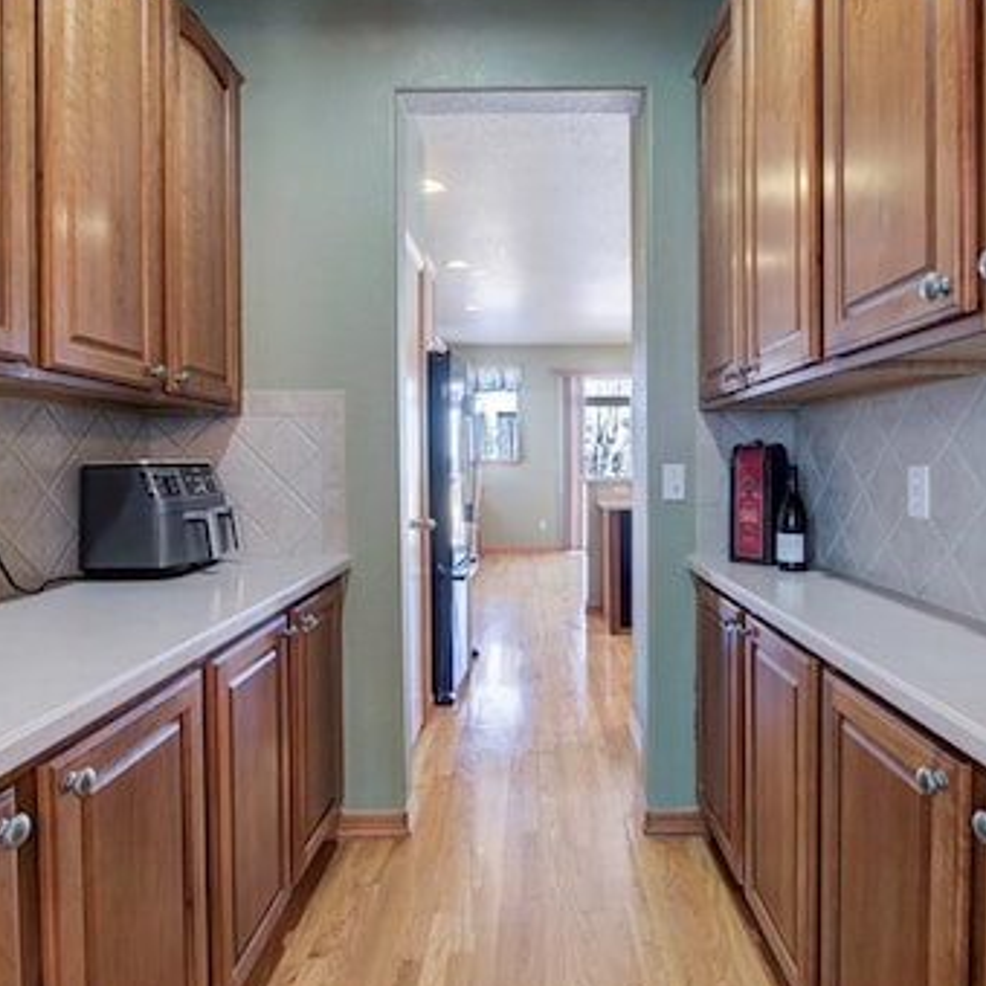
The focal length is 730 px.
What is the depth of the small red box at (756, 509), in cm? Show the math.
Edge pixels: (761, 440), (751, 563)
Actual size ≈ 35.7 cm
Size in pixels = √((761 − 751)² + (563 − 440)²) = 123 px
Depth = focal length × actual size / size in pixels = 730 × 35.7 / 123 = 211.9 cm
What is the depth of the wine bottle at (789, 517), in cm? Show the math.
Edge pixels: (791, 464), (791, 572)
Actual size ≈ 29.4 cm
Size in pixels = 572 − 464 = 108 px
Depth = focal length × actual size / size in pixels = 730 × 29.4 / 108 = 198.7 cm
